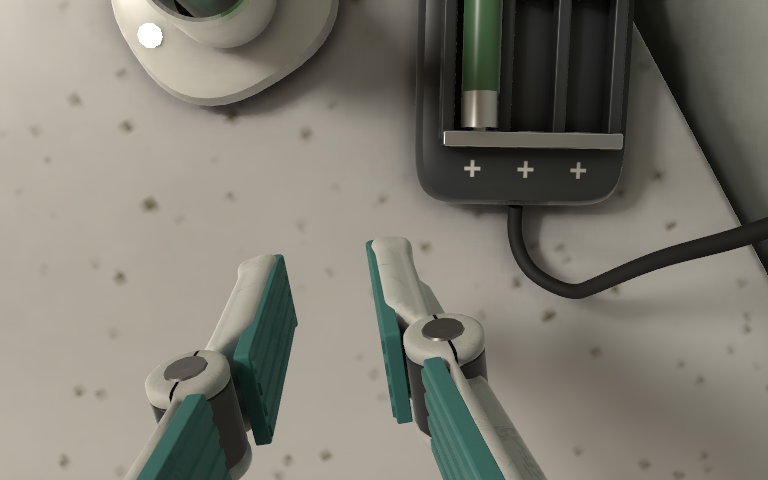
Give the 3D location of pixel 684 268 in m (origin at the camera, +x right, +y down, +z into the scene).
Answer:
(0.132, 0.013, 0.267)

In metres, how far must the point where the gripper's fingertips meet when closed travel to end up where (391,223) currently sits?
0.094

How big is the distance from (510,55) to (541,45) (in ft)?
0.053

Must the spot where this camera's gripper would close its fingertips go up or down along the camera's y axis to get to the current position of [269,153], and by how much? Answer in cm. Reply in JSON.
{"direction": "up", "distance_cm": 5.6}

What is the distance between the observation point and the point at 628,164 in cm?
26.0

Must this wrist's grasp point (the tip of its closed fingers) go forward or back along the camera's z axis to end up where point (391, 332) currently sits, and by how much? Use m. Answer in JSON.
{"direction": "back", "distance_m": 0.041}

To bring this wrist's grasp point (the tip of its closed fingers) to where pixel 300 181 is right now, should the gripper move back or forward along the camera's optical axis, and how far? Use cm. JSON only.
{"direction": "forward", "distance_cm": 8.5}

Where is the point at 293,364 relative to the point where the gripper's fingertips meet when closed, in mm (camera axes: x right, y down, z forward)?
(-24, 35, 94)

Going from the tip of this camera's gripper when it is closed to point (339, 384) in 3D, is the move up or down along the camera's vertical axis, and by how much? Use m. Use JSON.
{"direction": "down", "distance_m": 0.044}

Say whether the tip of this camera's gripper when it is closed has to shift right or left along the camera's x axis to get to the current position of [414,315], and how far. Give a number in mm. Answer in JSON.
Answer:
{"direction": "right", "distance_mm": 22}

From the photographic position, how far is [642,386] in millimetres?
273

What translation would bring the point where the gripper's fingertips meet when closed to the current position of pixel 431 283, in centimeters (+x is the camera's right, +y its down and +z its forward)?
(3.6, -0.1, 9.2)

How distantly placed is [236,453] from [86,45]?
0.192 metres

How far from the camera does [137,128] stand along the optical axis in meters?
0.250

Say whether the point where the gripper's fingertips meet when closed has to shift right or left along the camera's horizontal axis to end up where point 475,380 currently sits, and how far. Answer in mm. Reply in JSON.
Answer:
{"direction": "right", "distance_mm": 33}

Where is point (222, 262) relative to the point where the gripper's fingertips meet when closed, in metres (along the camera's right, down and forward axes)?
(-0.053, -0.010, 0.088)

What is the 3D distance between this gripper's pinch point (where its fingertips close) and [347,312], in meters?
0.093

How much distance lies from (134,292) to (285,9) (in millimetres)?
133

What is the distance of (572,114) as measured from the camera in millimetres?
237

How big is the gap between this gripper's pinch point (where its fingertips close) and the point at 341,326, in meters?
0.095
